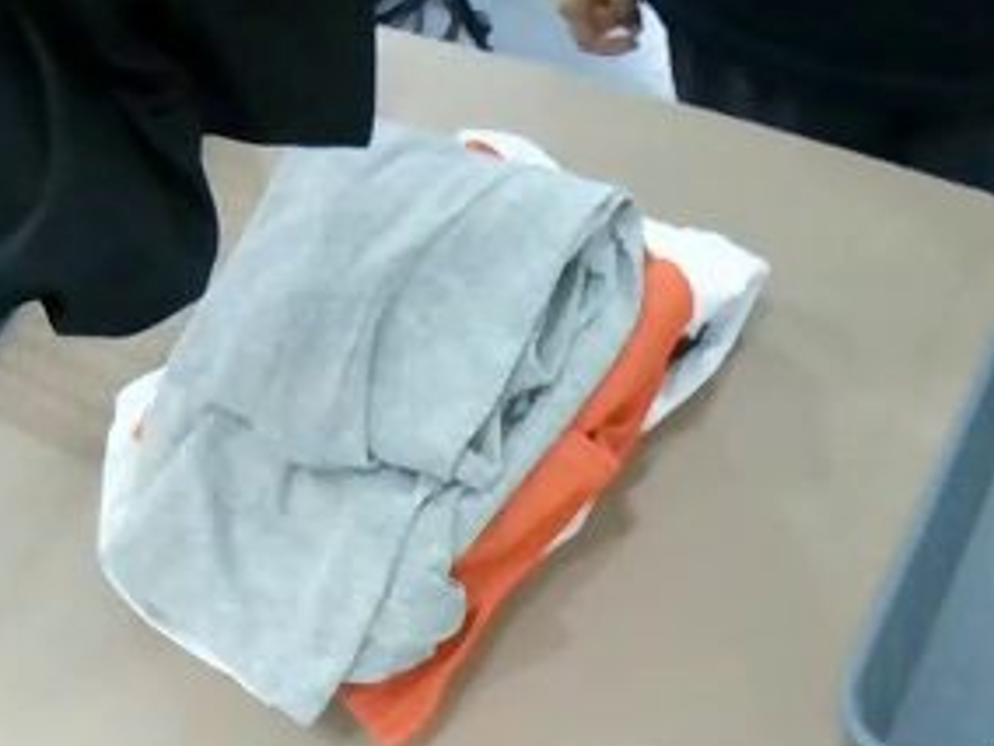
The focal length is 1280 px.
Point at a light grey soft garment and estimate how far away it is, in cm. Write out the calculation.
Position in the image: (428, 299)
Edge pixels: (217, 660), (506, 164)
Size in the image = sqrt((506 - 217)^2 + (660 - 164)^2) = 574 px
Physical size ≈ 24.2 cm
Depth = focal length * physical size / size in the image = 1280 * 24.2 / 574 = 54.0 cm
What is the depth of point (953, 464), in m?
0.45
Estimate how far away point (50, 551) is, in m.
0.60
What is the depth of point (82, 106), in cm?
33.9
